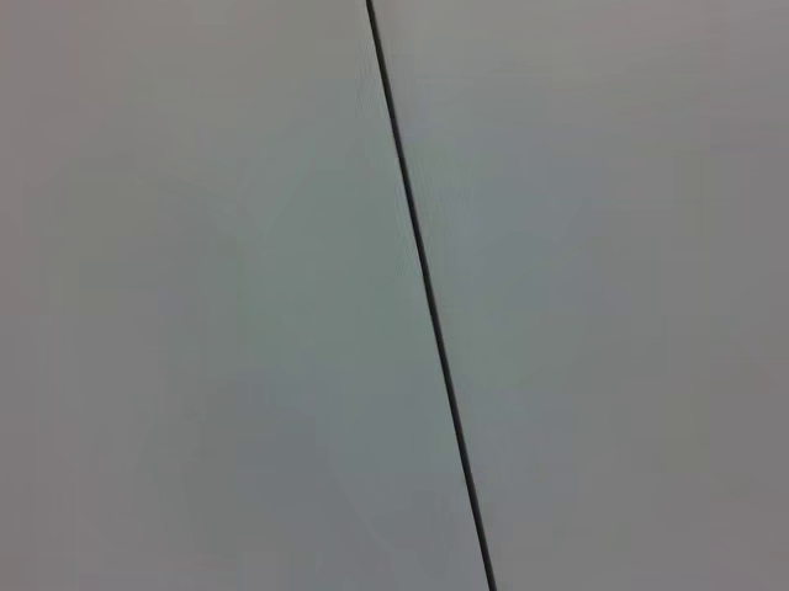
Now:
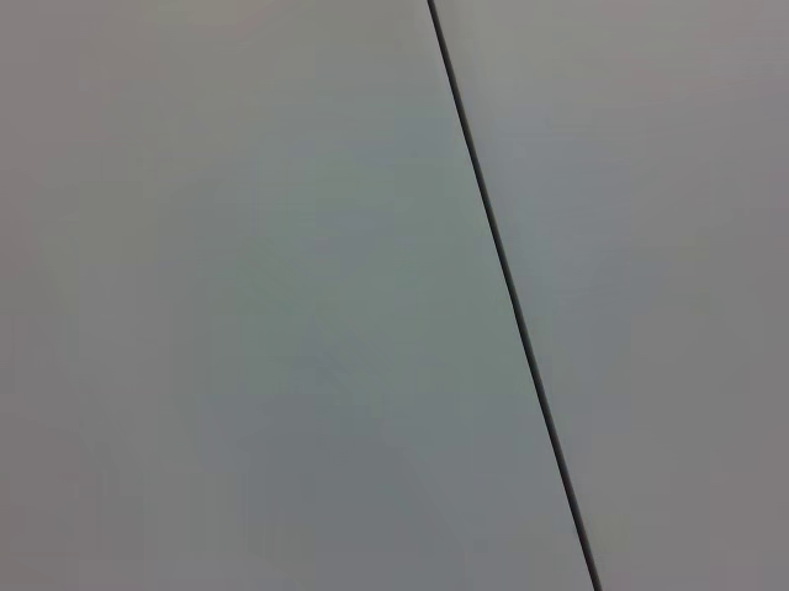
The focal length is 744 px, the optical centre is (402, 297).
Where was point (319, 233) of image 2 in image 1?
[234, 185]
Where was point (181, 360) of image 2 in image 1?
[86, 304]
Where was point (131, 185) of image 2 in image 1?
[41, 124]
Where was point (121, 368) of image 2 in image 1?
[23, 309]
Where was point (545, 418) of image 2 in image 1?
[445, 376]
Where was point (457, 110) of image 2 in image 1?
[380, 71]
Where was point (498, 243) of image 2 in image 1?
[412, 206]
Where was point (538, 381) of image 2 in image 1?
[440, 341]
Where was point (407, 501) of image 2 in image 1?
[306, 451]
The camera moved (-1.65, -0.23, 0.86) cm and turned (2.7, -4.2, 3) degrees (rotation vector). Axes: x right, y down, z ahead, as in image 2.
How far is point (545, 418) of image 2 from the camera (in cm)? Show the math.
Same point in image 1: (445, 376)
Lens distortion: small
Without the rotation = (445, 376) rotated by (-2.7, 4.2, -3) degrees = (506, 409)
Disparity in x = 506 - 545 = -39 px
Pixels from centre = 506 - 402 = 104 px
Depth = (focal length · move right - pixels from centre · move ahead) / disparity = (744 · (-1.65) - 104 · 0.86) / (-39) = (-1227.6 - 89.44) / (-39) = -1317.04 / (-39) = 33.8 cm
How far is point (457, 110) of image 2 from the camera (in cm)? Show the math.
Same point in image 1: (380, 71)
Lens distortion: small
Without the rotation = (380, 71) rotated by (-2.7, 4.2, -3) degrees = (424, 109)
Disparity in x = 424 - 457 = -33 px
Pixels from centre = 424 - 402 = 22 px
Depth = (focal length · move right - pixels from centre · move ahead) / disparity = (744 · (-1.65) - 22 · 0.86) / (-33) = (-1227.6 - 18.92) / (-33) = -1246.52 / (-33) = 37.8 cm
